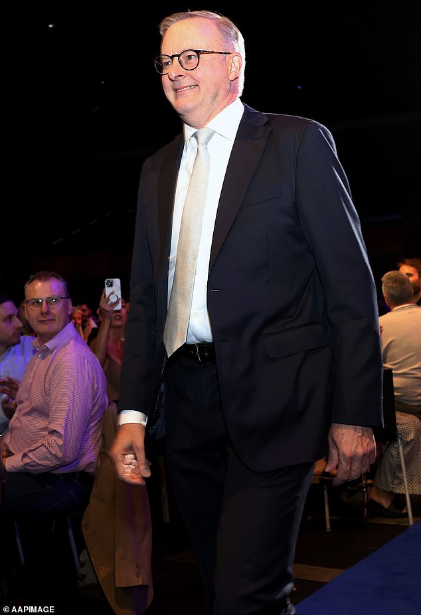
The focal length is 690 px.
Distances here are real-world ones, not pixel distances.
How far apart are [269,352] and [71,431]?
1836 millimetres

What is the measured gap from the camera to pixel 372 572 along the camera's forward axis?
2.72 m

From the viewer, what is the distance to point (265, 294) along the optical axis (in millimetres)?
1423

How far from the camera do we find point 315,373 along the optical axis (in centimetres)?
141

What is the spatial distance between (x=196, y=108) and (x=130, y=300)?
49 cm

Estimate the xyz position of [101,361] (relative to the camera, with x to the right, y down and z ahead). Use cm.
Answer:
(-73, 36, 462)

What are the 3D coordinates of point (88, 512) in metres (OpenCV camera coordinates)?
(-0.51, 0.85, 2.89)

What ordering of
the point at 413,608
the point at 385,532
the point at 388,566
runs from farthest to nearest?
the point at 385,532 → the point at 388,566 → the point at 413,608

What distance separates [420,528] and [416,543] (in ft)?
0.87

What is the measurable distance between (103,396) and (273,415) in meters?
2.04

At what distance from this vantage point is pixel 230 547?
53.4 inches

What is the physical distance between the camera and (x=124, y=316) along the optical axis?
17.8 ft

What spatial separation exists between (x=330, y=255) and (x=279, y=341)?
0.21 metres

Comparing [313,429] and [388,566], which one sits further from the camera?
[388,566]

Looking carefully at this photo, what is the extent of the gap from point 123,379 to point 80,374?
1587mm

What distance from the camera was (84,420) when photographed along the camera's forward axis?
3100 mm

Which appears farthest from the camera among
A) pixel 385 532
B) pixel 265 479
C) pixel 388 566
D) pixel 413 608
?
pixel 385 532

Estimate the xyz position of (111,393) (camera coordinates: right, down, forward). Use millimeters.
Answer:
(-697, 606, 4871)

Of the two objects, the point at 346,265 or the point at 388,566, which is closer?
the point at 346,265

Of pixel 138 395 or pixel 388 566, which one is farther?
pixel 388 566

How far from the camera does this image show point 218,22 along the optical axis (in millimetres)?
1580

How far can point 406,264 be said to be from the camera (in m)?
5.76

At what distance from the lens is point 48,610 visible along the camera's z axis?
10.3 feet
